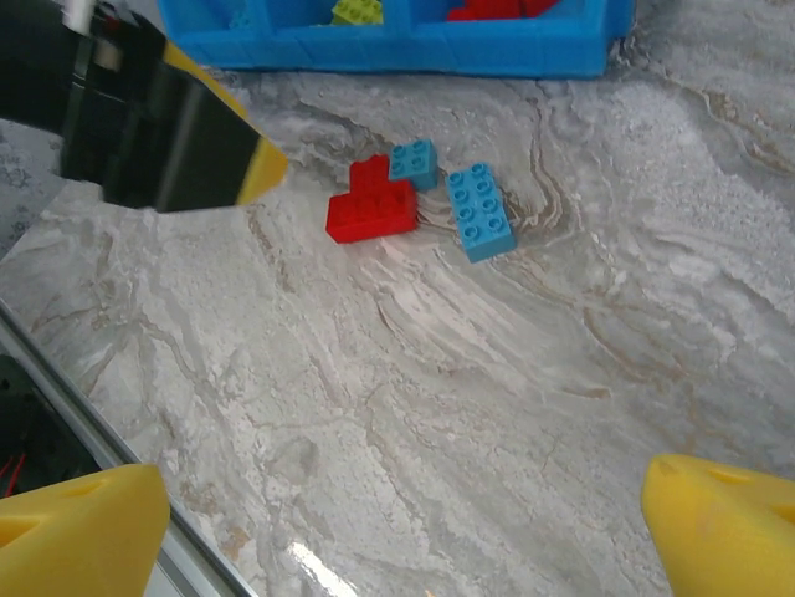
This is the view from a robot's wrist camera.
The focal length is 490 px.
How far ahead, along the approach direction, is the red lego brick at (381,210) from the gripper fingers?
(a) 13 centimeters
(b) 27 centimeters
b
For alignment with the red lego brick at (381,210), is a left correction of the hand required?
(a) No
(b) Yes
b
